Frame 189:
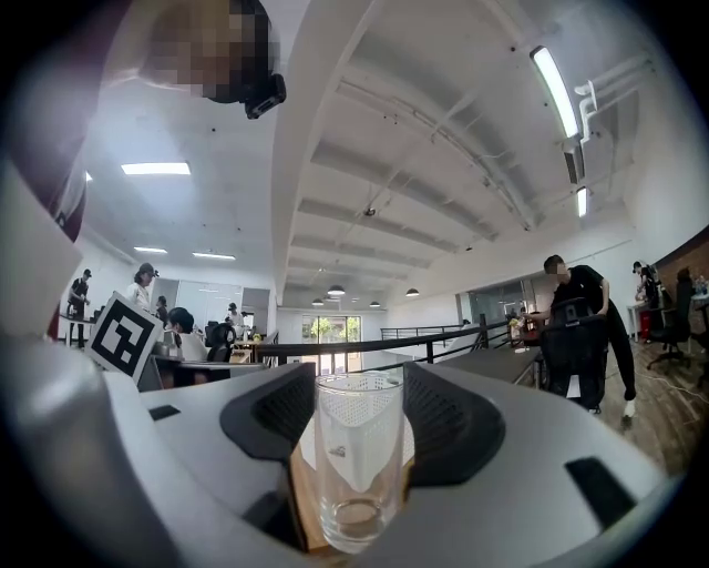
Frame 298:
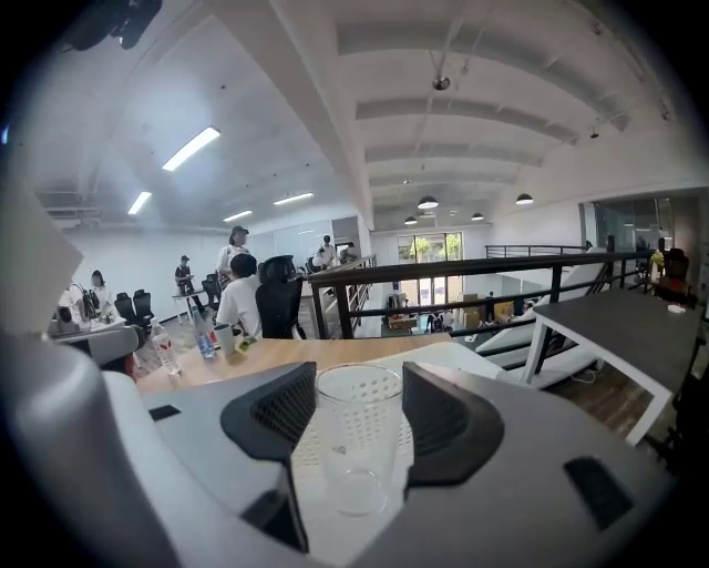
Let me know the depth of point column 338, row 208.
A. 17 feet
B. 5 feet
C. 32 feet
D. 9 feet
A.
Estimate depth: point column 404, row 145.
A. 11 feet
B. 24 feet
A.
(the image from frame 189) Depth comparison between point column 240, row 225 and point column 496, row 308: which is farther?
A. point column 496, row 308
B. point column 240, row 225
A.
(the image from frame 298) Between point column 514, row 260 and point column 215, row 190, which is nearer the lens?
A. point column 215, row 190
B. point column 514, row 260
B.
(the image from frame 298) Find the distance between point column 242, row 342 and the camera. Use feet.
2 feet.
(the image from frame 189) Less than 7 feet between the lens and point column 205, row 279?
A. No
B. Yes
A.
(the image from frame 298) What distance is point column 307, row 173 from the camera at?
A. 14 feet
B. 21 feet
A.
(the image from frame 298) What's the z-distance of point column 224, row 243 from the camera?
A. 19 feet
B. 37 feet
A.
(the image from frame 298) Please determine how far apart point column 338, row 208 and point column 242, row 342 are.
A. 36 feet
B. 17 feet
B.
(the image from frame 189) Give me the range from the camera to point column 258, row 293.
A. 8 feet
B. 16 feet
B.
